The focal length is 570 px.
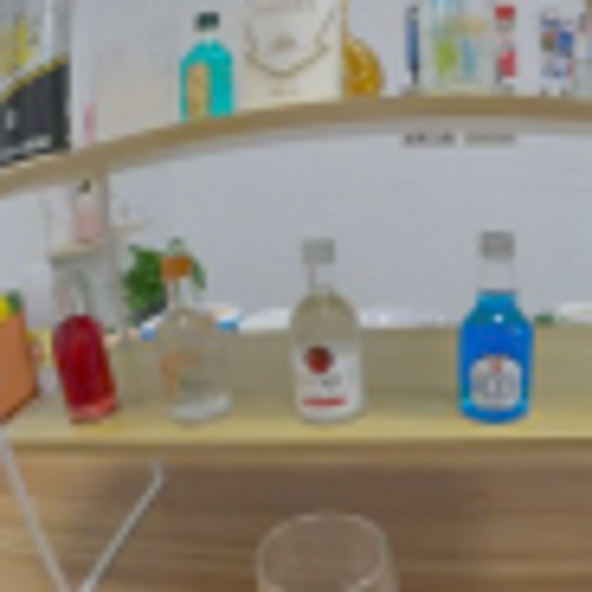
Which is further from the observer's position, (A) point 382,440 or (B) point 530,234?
(B) point 530,234

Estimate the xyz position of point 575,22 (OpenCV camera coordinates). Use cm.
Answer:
(92.9, -107.9, 172.4)

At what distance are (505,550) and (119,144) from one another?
39.5 centimetres

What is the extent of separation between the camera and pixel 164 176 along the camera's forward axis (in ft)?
7.216

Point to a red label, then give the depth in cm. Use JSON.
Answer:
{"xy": [324, 337], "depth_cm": 29.1}

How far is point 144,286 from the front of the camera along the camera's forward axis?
1.552m

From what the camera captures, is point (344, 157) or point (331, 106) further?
point (344, 157)

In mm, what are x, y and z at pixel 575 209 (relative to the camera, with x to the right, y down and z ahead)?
(1003, -361, 1892)

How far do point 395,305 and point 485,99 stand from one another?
77.06 inches

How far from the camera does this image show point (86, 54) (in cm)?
160.1

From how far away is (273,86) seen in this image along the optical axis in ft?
0.871

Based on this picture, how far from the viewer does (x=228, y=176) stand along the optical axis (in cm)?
219.0

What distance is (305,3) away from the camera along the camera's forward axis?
9.98 inches

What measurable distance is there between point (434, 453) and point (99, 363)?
0.720 ft

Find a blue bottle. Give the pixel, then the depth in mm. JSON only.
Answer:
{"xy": [492, 337], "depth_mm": 270}

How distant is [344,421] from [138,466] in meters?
0.392

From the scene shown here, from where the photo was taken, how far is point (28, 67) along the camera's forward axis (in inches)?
11.61

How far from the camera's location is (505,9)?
177.1 cm

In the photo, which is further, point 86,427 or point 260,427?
point 86,427
